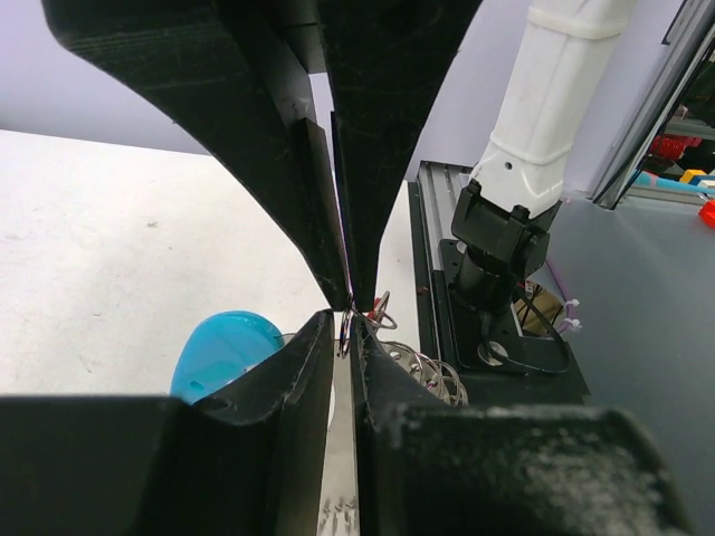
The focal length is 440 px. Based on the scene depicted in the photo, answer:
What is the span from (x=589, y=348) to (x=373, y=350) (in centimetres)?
43.4

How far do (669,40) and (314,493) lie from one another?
71.5 cm

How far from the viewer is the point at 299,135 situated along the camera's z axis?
0.095m

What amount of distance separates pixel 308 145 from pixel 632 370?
0.472 m

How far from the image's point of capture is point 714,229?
67.6 centimetres

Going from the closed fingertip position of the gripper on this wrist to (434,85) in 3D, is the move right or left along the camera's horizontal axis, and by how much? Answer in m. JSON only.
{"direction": "right", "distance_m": 0.018}

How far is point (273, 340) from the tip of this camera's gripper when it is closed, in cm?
3.2

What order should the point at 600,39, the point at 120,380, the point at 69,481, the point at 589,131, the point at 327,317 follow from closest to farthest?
1. the point at 69,481
2. the point at 327,317
3. the point at 600,39
4. the point at 120,380
5. the point at 589,131

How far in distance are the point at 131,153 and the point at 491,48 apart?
533 millimetres

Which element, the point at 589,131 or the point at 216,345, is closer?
the point at 216,345

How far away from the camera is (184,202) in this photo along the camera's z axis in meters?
0.567

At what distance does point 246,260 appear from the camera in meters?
0.499

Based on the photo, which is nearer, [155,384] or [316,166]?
[316,166]

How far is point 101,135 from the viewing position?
700 mm

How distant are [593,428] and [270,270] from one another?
1.548 ft

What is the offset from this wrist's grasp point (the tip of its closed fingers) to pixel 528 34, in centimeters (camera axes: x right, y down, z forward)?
(12.3, -17.9, 14.5)

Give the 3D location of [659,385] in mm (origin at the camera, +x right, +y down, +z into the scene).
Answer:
(305, 113, 435)

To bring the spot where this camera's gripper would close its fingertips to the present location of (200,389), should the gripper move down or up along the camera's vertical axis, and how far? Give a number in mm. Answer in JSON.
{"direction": "down", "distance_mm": 34}

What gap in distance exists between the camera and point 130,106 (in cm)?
66.5

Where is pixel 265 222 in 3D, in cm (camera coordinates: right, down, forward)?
(-11.3, -6.3, 55.4)

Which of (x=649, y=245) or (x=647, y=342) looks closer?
(x=647, y=342)

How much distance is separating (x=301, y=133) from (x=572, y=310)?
47.7 centimetres

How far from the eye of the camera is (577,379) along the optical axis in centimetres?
42.6

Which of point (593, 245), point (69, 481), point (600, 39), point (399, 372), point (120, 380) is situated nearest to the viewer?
point (69, 481)

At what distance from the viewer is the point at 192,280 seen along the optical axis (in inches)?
18.29

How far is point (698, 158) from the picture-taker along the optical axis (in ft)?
3.444

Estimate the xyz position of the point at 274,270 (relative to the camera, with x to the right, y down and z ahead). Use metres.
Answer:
(-0.090, -0.003, 0.491)
